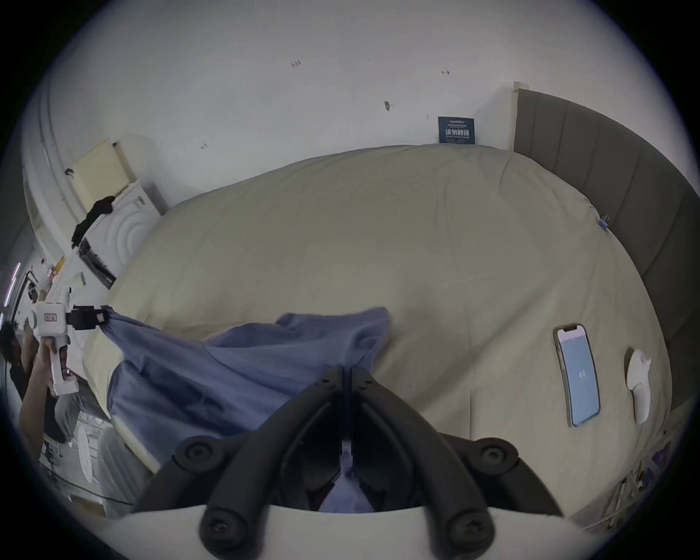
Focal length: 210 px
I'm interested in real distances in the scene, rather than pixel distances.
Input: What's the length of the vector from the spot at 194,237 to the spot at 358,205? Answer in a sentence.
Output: The distance separating the spot at 194,237 and the spot at 358,205 is roughly 55.4 centimeters.
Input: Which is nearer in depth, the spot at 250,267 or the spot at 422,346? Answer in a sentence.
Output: Between the spot at 250,267 and the spot at 422,346, the one closer to the camera is the spot at 422,346.
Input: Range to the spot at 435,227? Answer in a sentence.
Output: The distance from the camera to the spot at 435,227 is 35.2 centimeters.
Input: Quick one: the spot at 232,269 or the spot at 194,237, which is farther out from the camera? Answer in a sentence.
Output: Out of the spot at 194,237 and the spot at 232,269, the one further from the camera is the spot at 194,237.
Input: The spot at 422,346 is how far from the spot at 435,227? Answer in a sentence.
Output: Between the spot at 435,227 and the spot at 422,346, the distance is 22.4 centimeters.
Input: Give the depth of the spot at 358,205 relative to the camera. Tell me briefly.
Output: The spot at 358,205 is at a depth of 45.0 centimeters.
